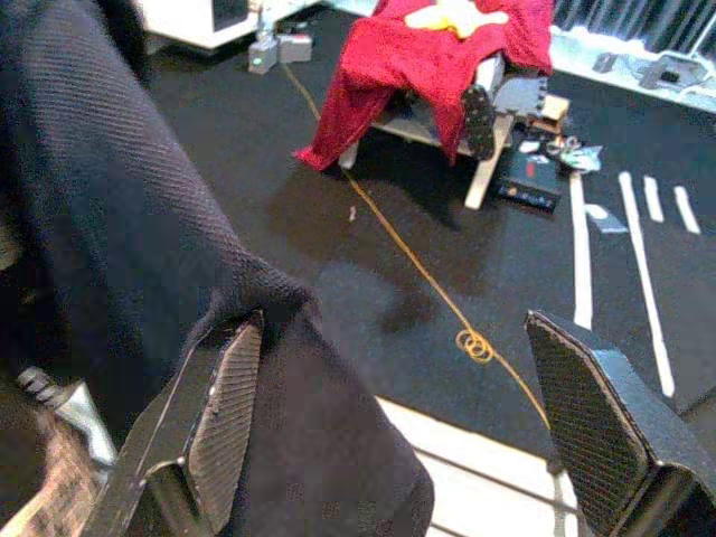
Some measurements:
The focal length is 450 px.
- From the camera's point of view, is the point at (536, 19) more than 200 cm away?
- No
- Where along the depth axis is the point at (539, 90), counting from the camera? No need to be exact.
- Around 116 cm
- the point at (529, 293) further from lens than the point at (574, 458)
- Yes
